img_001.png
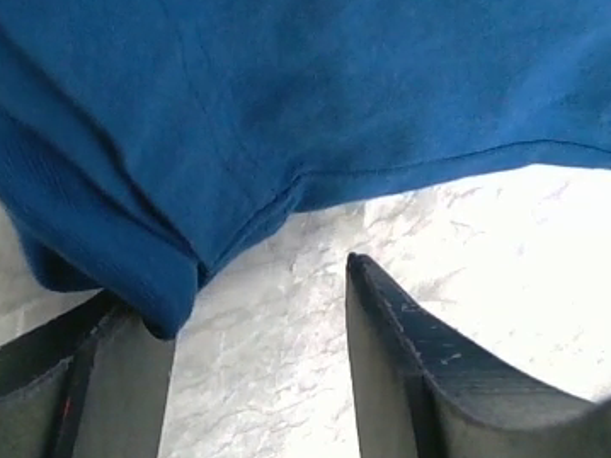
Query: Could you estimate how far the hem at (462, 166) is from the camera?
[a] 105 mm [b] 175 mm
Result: b
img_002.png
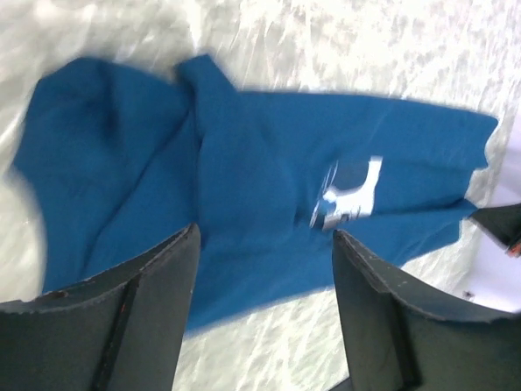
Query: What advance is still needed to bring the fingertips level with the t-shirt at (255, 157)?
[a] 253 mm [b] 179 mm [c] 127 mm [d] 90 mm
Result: c
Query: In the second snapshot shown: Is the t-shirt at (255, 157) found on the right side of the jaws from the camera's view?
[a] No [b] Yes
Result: a
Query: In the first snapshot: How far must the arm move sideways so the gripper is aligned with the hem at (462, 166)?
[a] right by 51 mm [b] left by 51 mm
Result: a
